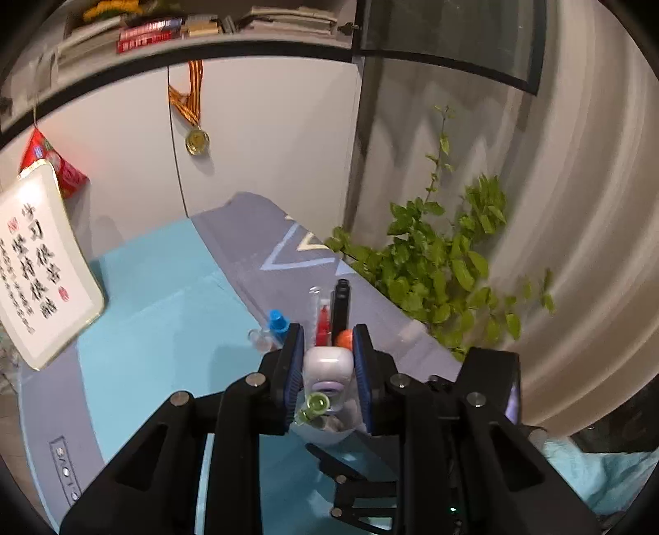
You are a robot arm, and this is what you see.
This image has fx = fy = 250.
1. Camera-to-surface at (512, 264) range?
The camera is 0.558 m from the surface at (512, 264).
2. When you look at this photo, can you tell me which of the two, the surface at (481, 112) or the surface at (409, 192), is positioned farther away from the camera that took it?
The surface at (409, 192) is the more distant one.
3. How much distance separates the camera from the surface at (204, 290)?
Approximately 0.304 m.
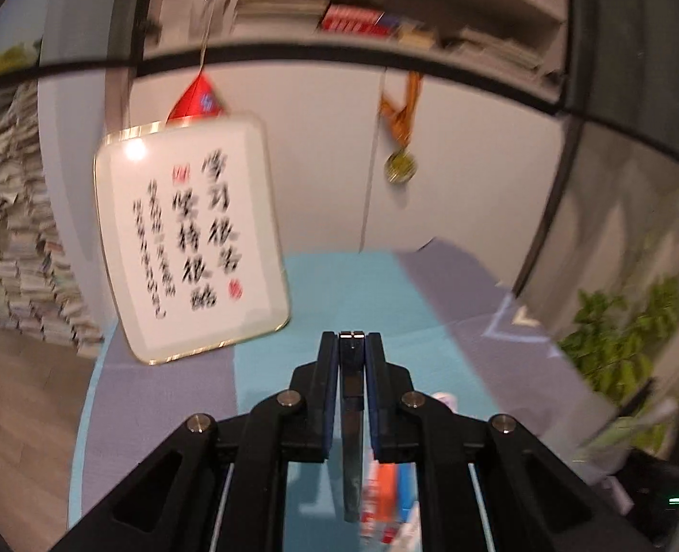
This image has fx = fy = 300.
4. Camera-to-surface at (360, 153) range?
The camera is 0.557 m from the surface at (360, 153).
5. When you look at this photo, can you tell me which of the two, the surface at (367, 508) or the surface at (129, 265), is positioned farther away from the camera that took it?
The surface at (129, 265) is the more distant one.
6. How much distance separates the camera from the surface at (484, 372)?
Approximately 0.294 m.
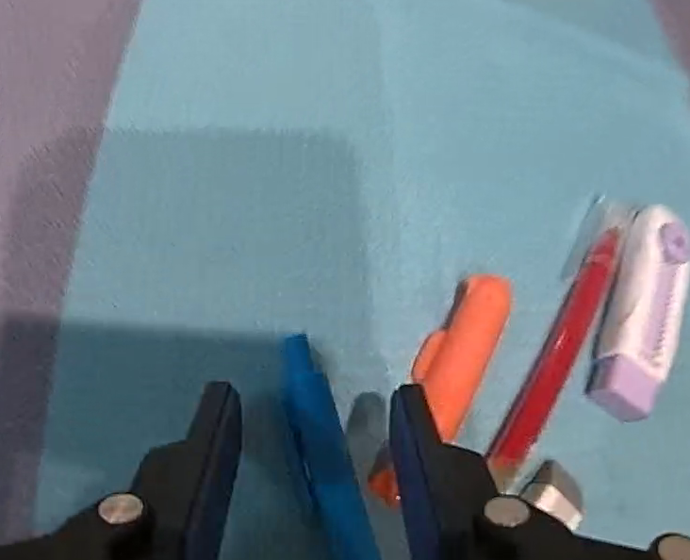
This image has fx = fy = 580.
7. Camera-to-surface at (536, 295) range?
The camera is 0.171 m from the surface at (536, 295).
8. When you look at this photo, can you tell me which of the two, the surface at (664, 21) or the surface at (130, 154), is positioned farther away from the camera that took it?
The surface at (664, 21) is the more distant one.
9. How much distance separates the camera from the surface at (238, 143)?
Approximately 0.156 m.
